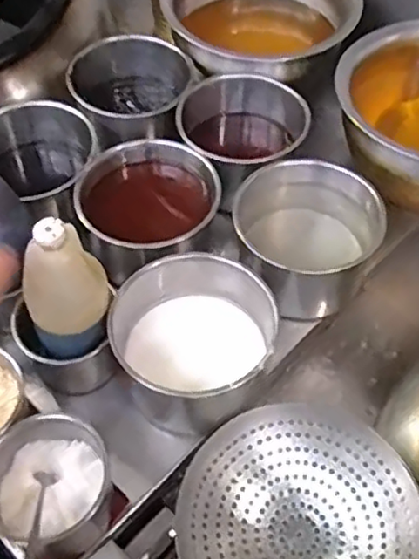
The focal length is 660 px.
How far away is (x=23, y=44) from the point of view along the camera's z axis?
1030 millimetres

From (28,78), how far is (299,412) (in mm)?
674

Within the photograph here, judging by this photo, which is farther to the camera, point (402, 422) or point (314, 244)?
point (314, 244)

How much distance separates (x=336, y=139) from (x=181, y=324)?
41.5 centimetres

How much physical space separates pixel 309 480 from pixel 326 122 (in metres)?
0.520

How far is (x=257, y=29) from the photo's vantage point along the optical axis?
41.66 inches

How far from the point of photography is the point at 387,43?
0.859 m

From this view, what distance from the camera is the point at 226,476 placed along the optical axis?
71.1cm

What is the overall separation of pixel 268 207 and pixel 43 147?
32.8cm

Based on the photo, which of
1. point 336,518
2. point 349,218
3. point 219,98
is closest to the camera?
point 336,518

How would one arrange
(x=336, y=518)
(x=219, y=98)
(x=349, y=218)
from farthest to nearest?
(x=219, y=98) > (x=349, y=218) > (x=336, y=518)

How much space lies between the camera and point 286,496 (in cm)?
71.6

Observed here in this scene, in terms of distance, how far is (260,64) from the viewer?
35.60 inches

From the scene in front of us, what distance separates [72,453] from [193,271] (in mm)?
231

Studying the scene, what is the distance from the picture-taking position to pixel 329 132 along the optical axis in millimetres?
985

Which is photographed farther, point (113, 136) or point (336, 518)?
point (113, 136)

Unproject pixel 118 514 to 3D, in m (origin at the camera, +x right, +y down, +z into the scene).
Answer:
(-0.092, 0.238, 0.672)

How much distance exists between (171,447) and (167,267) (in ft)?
0.641

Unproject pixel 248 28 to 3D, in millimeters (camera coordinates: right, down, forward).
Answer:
(62, -406, 1060)

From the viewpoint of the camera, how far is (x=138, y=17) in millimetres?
1301

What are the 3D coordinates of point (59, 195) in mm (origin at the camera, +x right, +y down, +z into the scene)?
(-181, -101, 786)

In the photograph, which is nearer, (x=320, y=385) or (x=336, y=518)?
(x=336, y=518)

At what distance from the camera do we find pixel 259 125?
907 millimetres
